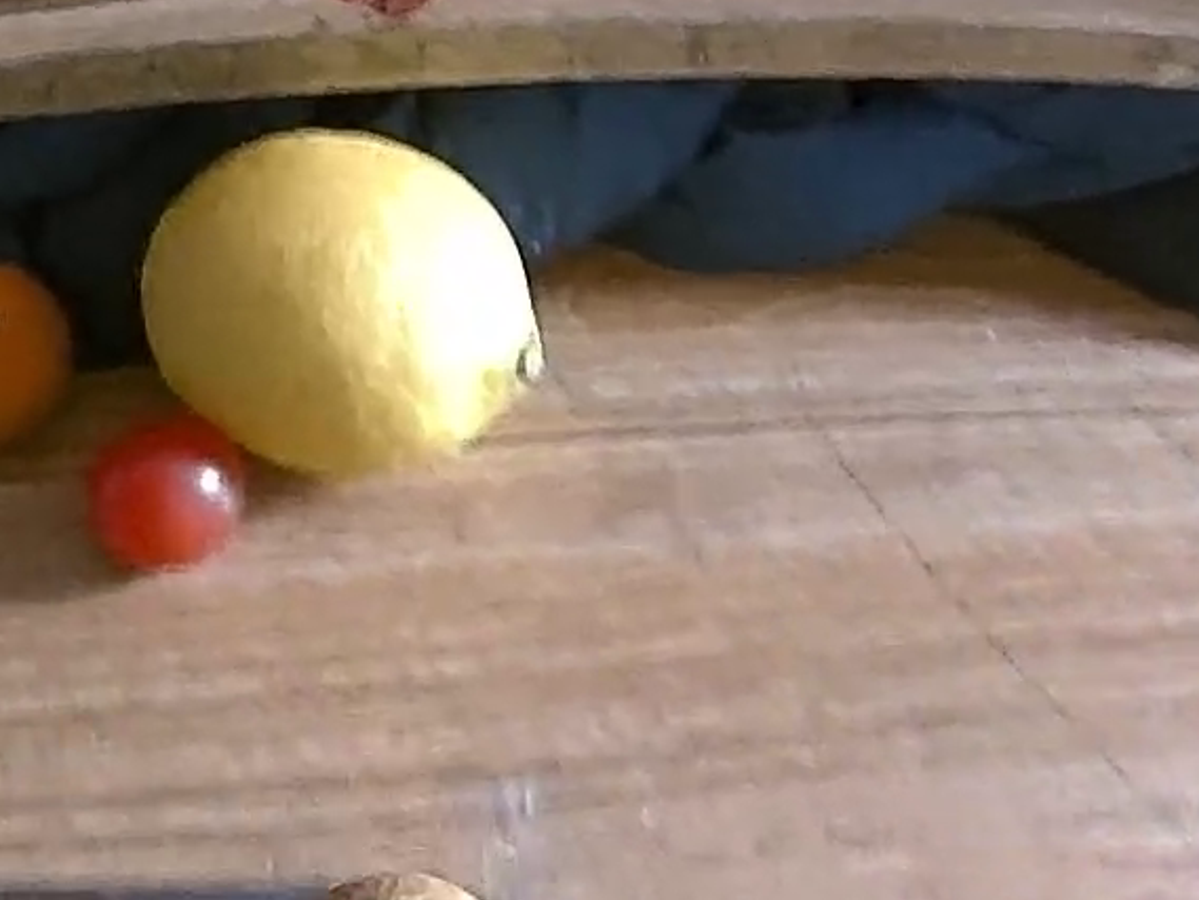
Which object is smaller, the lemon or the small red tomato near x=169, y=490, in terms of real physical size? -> The small red tomato.
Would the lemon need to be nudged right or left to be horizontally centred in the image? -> Right.
